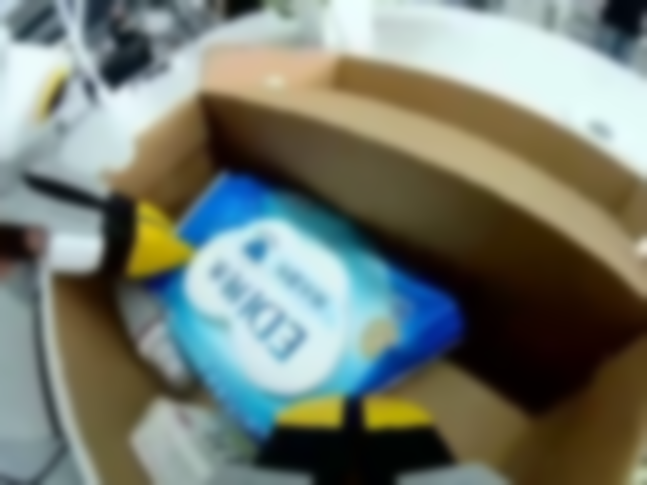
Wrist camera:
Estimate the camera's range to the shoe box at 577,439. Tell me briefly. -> Roughly 5.1 cm from the viewpoint.
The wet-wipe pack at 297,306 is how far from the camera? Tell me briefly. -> The camera is 14.1 cm from the wet-wipe pack at 297,306.
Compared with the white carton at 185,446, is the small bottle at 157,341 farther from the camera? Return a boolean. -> True
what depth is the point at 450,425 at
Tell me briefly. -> About 11.0 cm.
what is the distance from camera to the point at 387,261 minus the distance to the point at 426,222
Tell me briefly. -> Estimated 3.0 cm.
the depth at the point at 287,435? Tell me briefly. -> 7.3 cm from the camera.
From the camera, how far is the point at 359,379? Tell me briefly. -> Around 11.7 cm.
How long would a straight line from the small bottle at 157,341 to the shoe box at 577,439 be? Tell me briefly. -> roughly 20.0 cm
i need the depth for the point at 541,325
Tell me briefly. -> Looks like 8.6 cm.
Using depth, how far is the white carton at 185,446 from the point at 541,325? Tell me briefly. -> ~13.7 cm
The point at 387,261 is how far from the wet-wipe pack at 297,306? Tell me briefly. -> Just about 4.9 cm.
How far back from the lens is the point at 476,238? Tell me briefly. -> It's roughly 9.3 cm from the lens.
